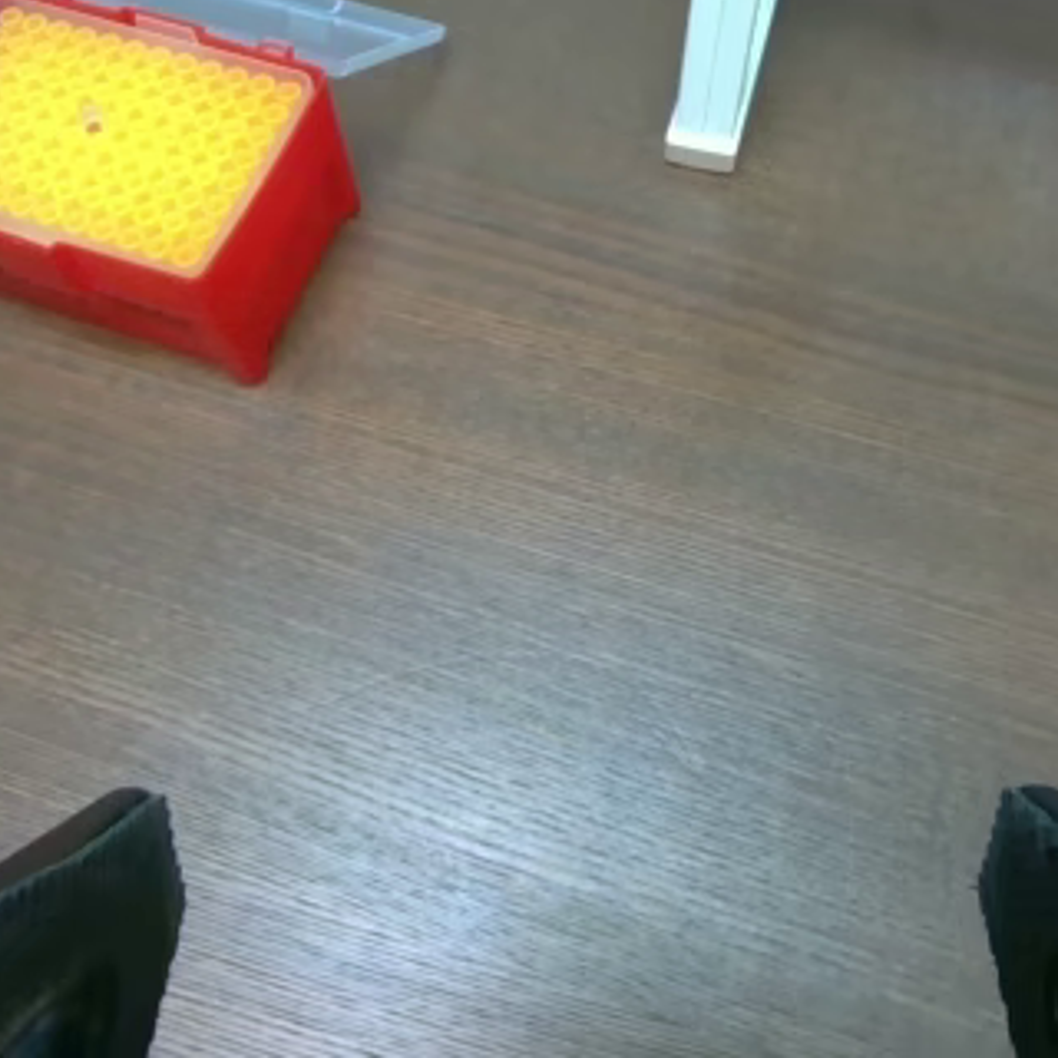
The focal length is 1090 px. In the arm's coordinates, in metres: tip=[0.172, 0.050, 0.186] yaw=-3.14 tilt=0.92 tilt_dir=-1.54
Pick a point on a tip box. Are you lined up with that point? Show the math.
Tip box: pixel (110, 166)
Going straight down, the gripper lands at: (599, 926)
Gap right in the picture: about -0.148 m
Gap up in the picture: about 0.199 m
Picture right, in the arm's axes = (cos(yaw), sin(yaw)) = (cos(-3.14), sin(-3.14)) = (-1.000, -0.002)
Picture up, in the arm's axes = (-sin(yaw), cos(yaw)) = (0.002, -1.000)
Move = gap right * picture right + gap up * picture up = -0.148 * (-1.000, -0.002) + 0.199 * (0.002, -1.000) = (0.148, -0.199) m
New position = tip + move = (0.172, 0.050) + (0.148, -0.199) = (0.320, -0.149) m
Distance to move = sqrt(0.148^2 + (-0.199)^2) = 0.248 m
Lined up (within 0.02 m)? 0.248 >= 0.02, so no
